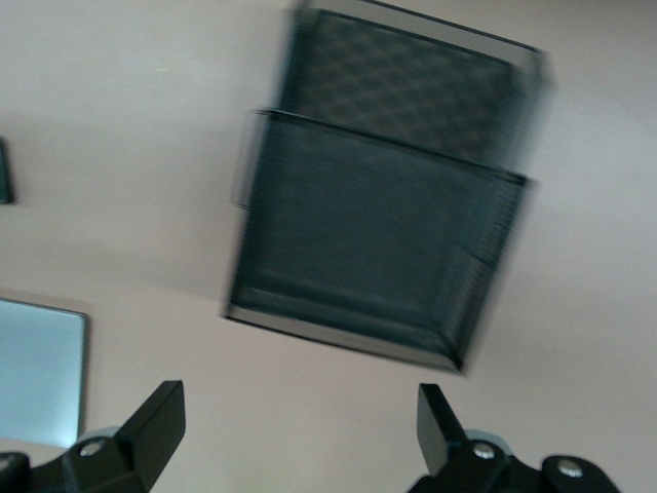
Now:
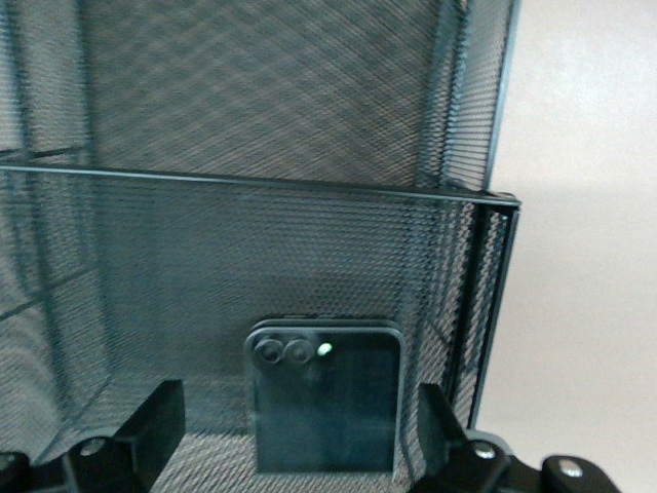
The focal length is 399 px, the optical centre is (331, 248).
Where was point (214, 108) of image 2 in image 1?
[365, 116]
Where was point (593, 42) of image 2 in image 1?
[590, 117]
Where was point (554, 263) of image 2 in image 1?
[550, 247]
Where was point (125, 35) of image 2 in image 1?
[327, 68]
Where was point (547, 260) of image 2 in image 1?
[545, 244]
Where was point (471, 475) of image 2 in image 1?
on the gripper
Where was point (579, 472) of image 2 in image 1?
on the gripper
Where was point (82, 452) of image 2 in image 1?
on the gripper
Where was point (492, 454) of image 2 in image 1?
on the gripper
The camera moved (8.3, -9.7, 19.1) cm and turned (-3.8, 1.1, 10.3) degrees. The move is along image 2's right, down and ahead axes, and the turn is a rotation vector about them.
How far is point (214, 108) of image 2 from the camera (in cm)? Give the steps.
In image 1: (365, 116)
Lens distortion: small
Without the rotation = (365, 116) rotated by (3.8, -1.1, -10.3) degrees = (331, 83)
Shift in x = 331 - 214 = 117 px
Pixels from centre = 331 - 331 = 0 px
Depth = (focal length * move right - pixels from centre * move ahead) / shift = (399 * 8.3 - 0 * 19.1) / 117 = (3311.7 - 0) / 117 = 3311.7 / 117 = 28.3 cm
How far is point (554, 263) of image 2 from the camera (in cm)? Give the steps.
In image 1: (550, 247)
Lens distortion: small
Without the rotation = (550, 247) rotated by (3.8, -1.1, -10.3) degrees = (535, 182)
Shift in y = 182 - 263 = -81 px
Pixels from centre = 182 - 248 = -66 px
Depth = (focal length * move down - pixels from centre * move ahead) / shift = (399 * (-9.7) - (-66) * 19.1) / (-81) = (-3870.3 - (-1260.6)) / (-81) = -2609.7 / (-81) = 32.2 cm
